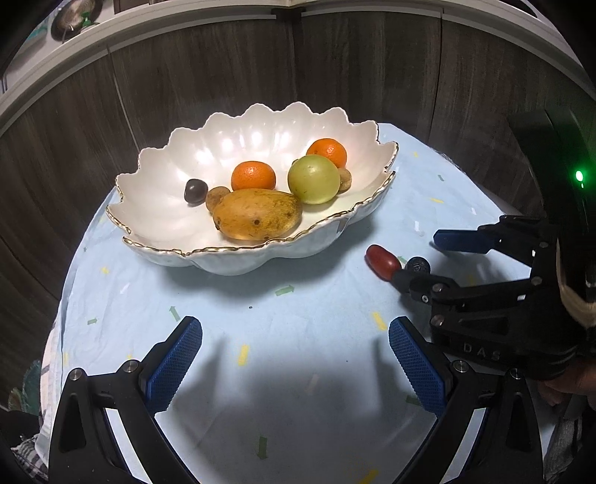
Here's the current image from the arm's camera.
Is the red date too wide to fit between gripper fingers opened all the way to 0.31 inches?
Yes.
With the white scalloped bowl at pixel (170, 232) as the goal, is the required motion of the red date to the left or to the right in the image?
Left.
